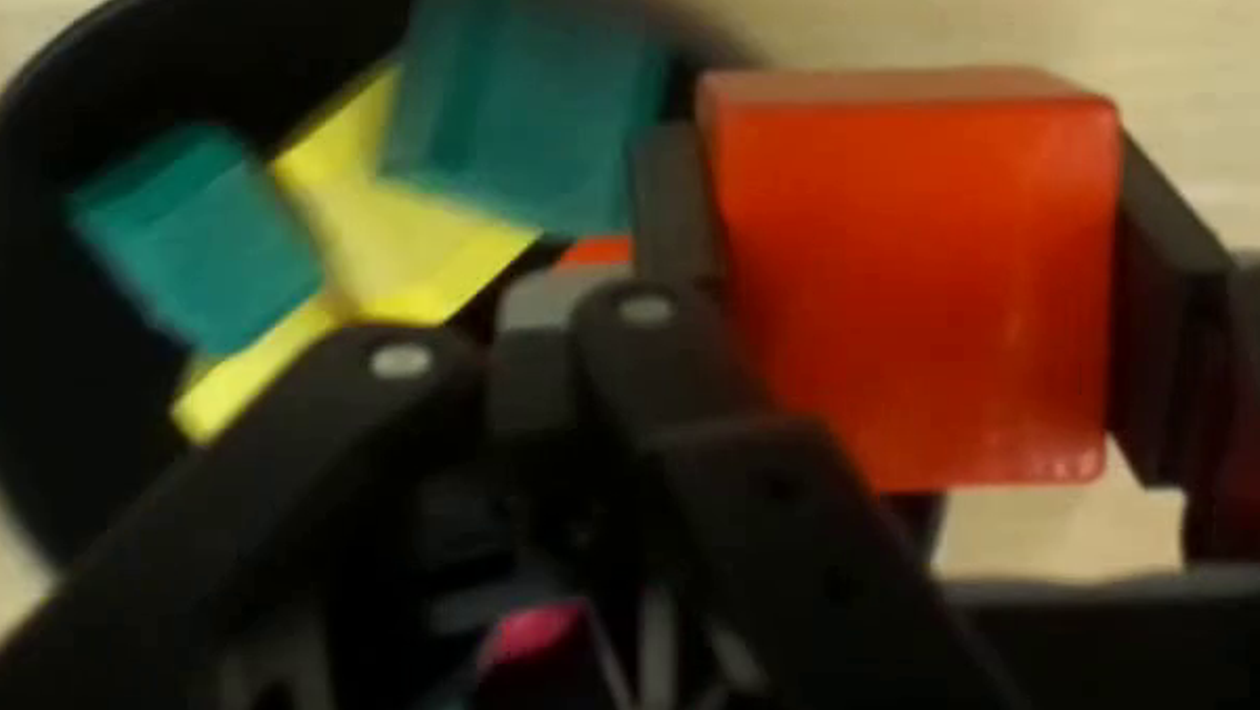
Input: Suppose the round matte-black bowl at 244,36 gets bumped rightward in the photo. Does that move it toward the centre?
Output: yes
Input: Suppose the lens faces north horizontally: is the round matte-black bowl at 244,36 more to the west or east of the image centre?
Output: west
